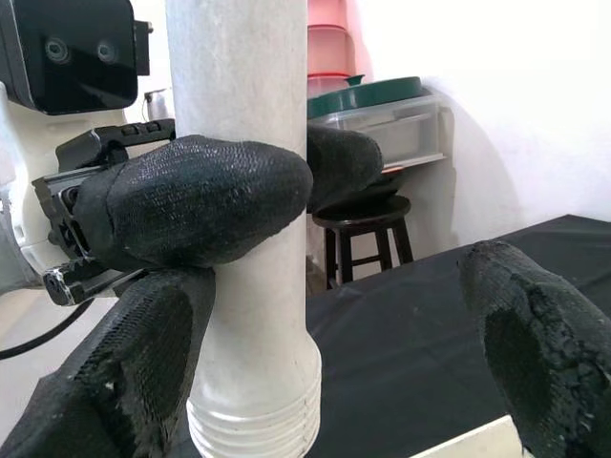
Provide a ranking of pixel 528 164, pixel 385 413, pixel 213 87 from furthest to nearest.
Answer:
pixel 528 164, pixel 385 413, pixel 213 87

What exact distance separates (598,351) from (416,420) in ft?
0.97

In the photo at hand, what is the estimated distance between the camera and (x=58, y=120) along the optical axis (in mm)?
136

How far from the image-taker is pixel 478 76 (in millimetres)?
794

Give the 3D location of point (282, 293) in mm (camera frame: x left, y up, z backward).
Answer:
(7, -19, -109)

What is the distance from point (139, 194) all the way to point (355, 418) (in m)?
0.30

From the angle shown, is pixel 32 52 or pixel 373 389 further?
pixel 373 389

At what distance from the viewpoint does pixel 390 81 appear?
2.716 ft

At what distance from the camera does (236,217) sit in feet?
0.25

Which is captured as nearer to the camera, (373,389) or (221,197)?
(221,197)

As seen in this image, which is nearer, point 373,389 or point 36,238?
point 36,238

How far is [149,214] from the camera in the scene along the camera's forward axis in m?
0.08

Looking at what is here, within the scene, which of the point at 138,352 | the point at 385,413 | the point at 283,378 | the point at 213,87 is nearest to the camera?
the point at 138,352

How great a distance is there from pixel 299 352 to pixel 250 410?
0.02 meters

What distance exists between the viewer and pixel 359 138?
0.12 meters

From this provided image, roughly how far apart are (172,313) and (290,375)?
5.7 centimetres

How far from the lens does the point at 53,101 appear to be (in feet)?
0.40

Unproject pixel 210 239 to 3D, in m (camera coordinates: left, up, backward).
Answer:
(0.020, -0.003, -0.081)

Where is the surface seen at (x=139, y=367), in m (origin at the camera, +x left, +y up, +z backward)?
(0.027, -0.023, -0.062)

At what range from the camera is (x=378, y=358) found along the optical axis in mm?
395

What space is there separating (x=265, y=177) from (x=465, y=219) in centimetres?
89.7

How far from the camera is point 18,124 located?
0.432 feet

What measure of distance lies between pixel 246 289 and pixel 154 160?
41 mm
